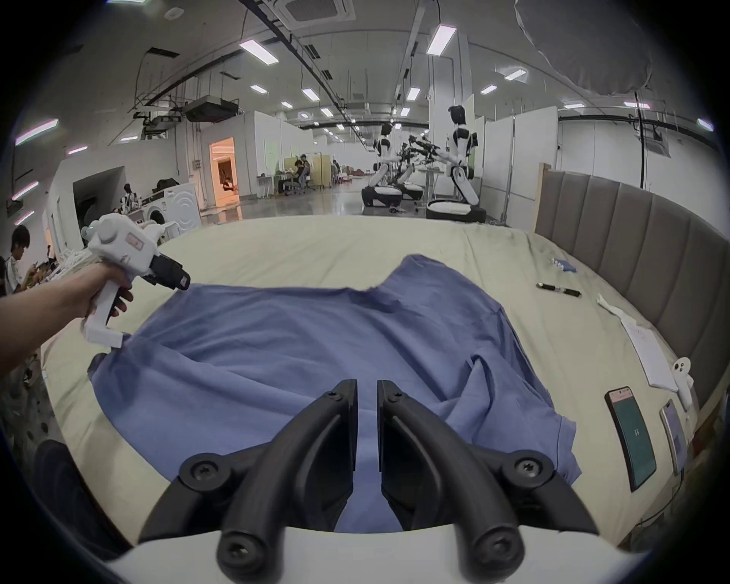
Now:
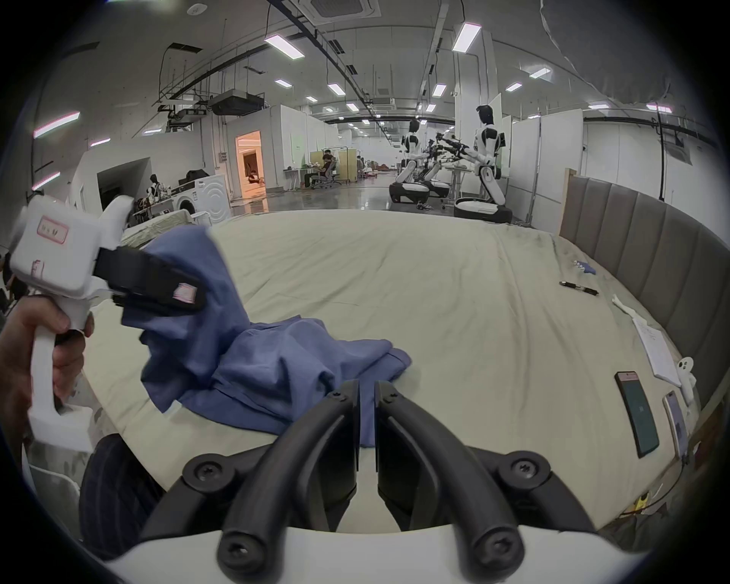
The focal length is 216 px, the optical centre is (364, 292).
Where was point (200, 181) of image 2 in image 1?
[170, 190]
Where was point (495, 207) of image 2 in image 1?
[468, 207]
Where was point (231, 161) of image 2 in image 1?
[205, 168]
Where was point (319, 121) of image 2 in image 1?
[294, 127]
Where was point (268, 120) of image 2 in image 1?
[242, 126]
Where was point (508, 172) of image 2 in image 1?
[481, 172]
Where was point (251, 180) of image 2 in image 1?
[226, 188]
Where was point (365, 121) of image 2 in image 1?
[340, 126]
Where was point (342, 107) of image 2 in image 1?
[317, 113]
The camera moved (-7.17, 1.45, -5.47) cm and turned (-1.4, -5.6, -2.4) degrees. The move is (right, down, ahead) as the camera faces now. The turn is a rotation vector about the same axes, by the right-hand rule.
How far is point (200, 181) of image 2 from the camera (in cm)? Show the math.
In image 1: (170, 190)
Lens distortion: too large to triangulate
Depth ≈ 189.1 cm
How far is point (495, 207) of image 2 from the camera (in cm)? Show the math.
In image 1: (468, 207)
Lens distortion: too large to triangulate
Depth ≈ 209.1 cm
